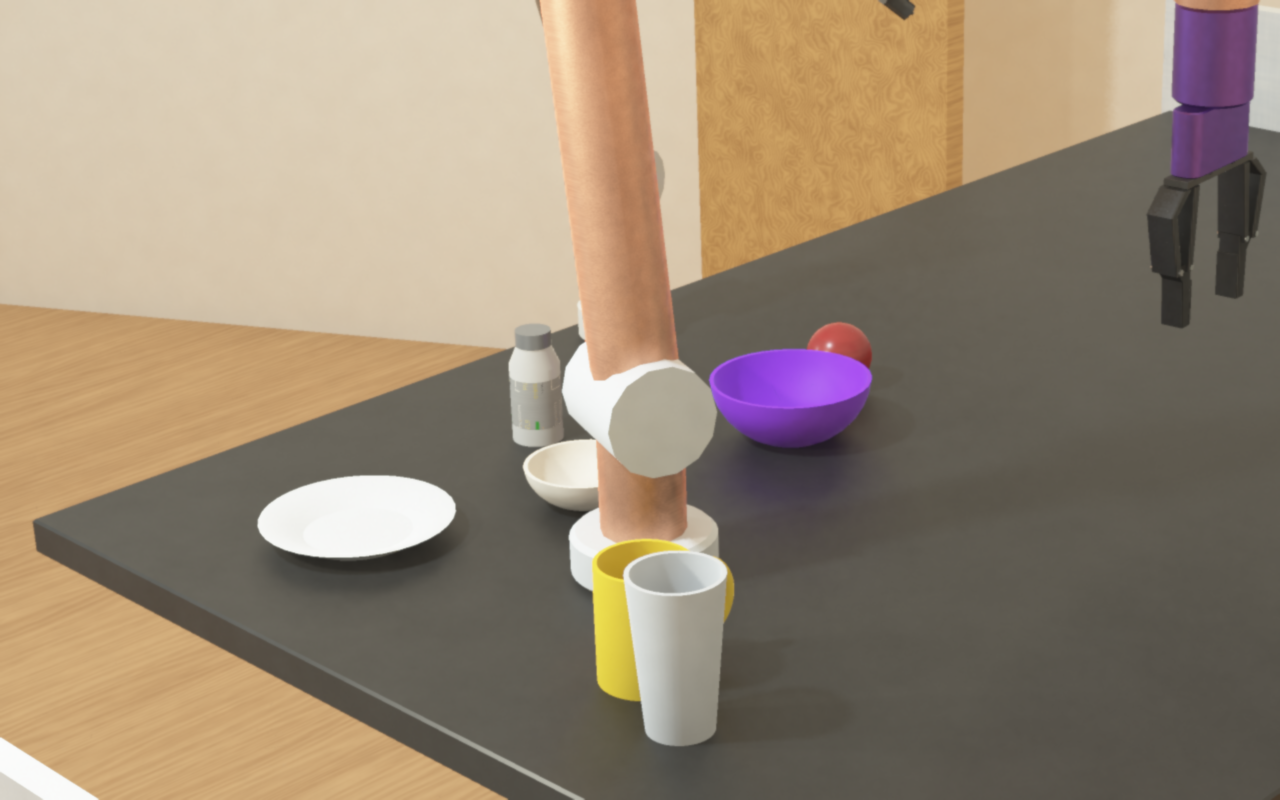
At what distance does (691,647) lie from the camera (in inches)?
63.27

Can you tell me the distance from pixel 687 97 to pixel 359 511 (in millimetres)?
2458

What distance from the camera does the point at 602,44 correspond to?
5.562 ft

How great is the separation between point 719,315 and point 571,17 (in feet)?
2.41

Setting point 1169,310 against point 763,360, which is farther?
point 763,360

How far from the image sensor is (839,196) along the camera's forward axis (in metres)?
3.85

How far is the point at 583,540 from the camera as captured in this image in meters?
1.85

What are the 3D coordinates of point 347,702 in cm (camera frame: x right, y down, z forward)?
(-20.1, 20.8, 174.8)

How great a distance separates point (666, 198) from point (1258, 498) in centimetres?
254.8

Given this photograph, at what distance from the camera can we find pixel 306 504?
1.99 m

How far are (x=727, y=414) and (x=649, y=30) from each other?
234.8 centimetres

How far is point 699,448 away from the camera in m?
1.81

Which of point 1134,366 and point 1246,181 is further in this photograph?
point 1134,366

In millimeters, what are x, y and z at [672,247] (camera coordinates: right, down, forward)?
(57, -268, 4468)

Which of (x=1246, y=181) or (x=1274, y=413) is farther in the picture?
(x=1274, y=413)

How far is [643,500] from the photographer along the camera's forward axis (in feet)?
6.00

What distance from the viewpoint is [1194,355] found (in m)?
2.25
